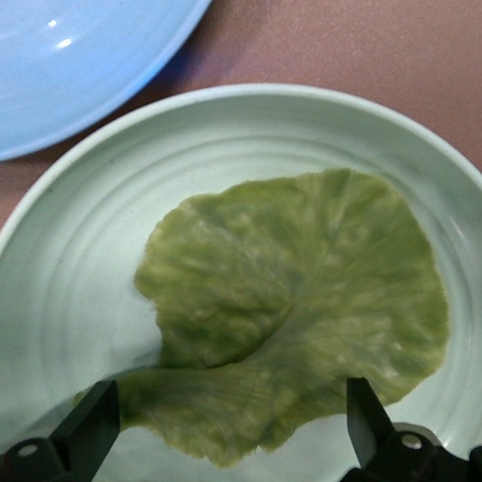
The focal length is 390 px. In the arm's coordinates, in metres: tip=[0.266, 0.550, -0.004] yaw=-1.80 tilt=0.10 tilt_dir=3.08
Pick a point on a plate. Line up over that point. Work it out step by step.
Plate: at (61, 320)
Where the gripper would land: (233, 384)
Error right in the image ~ -0.063 m
Error up in the image ~ 0.035 m
Image right, in the arm's axes = (cos(yaw), sin(yaw)) = (cos(-1.80), sin(-1.80)) = (-0.227, -0.974)
Image up, in the arm's axes = (-sin(yaw), cos(yaw)) = (0.974, -0.227)
Move = error right * image right + error up * image up = -0.063 * (-0.227, -0.974) + 0.035 * (0.974, -0.227) = (0.048, 0.053) m
Target = tip + move = (0.266, 0.550) + (0.048, 0.053) = (0.314, 0.603) m
Distance to move = sqrt(0.048**2 + 0.053**2) = 0.072 m
Lined up before moving (within 0.02 m)? 0.072 >= 0.02, so no
